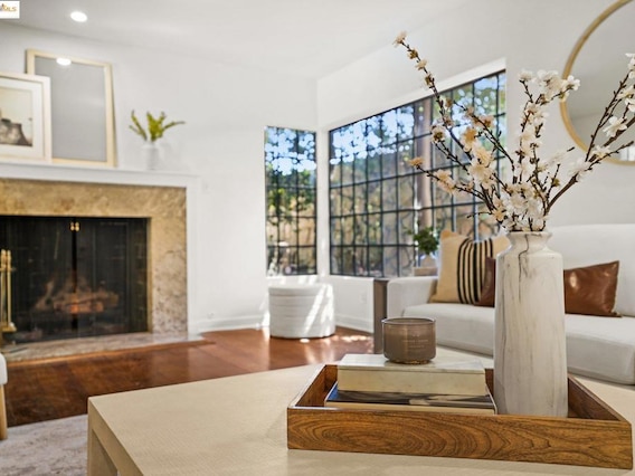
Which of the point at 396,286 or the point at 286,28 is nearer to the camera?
the point at 396,286

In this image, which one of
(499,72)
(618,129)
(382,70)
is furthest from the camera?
(382,70)

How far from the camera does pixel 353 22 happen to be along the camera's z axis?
4.38 metres

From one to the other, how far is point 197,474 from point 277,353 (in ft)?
10.9

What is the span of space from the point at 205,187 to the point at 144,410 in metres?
4.16

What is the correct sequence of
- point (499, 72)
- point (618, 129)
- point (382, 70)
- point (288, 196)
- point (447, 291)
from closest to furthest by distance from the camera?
point (618, 129) → point (447, 291) → point (499, 72) → point (382, 70) → point (288, 196)

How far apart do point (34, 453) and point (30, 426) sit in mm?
401

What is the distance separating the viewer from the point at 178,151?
5089mm

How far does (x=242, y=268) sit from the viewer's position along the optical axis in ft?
17.8

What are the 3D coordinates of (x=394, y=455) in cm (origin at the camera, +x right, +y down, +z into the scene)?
(13, 38, 93)

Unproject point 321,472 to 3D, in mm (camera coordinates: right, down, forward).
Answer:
(6, 380, 867)

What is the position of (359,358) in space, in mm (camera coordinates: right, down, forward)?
(91, 261, 1158)

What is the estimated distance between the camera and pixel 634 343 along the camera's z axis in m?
1.92

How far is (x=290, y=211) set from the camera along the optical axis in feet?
19.2

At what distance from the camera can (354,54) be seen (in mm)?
5091

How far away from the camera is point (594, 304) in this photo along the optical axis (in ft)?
8.00

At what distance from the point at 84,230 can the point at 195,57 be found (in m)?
1.97

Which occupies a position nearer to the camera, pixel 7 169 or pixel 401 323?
pixel 401 323

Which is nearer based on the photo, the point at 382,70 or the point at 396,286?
the point at 396,286

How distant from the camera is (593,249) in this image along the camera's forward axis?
8.89ft

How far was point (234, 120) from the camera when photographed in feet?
17.8

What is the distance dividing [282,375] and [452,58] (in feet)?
11.1

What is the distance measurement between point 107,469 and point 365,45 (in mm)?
4347
